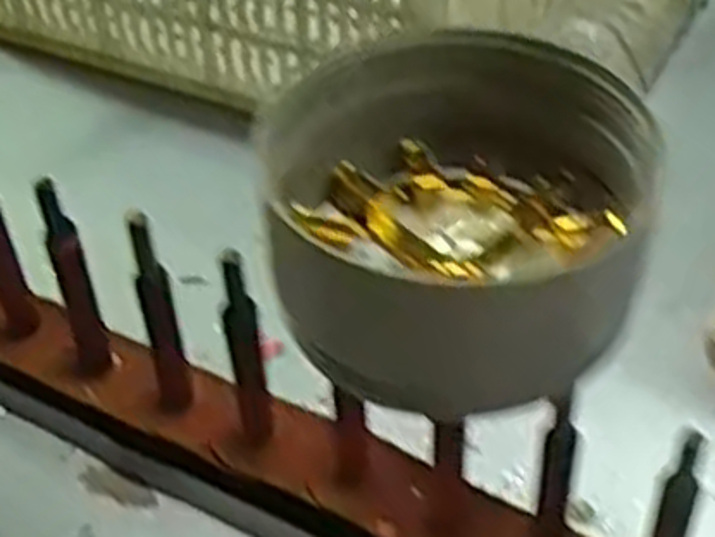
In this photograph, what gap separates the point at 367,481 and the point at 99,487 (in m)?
0.14

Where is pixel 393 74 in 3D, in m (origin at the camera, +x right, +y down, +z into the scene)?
(0.014, -0.073, 0.441)

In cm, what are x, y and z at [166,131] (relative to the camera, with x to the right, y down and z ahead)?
(-14.4, -10.3, 89.6)

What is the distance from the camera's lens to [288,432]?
23.13 inches

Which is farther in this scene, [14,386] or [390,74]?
[14,386]

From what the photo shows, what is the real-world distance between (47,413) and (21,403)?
0.055ft

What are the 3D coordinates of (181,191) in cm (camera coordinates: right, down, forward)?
(-13.7, -6.0, 93.1)

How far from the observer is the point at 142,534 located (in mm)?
595

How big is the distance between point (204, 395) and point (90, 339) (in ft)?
0.22

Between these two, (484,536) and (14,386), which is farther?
(14,386)

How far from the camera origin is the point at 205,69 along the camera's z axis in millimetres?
849

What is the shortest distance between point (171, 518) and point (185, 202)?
381 millimetres

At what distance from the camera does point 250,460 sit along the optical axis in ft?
1.94

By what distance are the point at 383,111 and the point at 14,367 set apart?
30.7 cm

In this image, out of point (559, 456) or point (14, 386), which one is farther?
point (14, 386)

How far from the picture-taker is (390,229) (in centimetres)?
46.5

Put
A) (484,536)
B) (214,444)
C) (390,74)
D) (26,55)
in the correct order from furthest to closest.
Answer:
(26,55)
(214,444)
(484,536)
(390,74)

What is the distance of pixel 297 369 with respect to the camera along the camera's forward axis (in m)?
0.68

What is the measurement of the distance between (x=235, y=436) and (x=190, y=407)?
34 millimetres

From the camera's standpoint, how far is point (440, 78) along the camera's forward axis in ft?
1.48

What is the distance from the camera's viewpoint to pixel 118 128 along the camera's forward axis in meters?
0.89

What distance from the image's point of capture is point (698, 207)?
38.39 inches

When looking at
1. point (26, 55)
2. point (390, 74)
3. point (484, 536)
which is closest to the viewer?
point (390, 74)
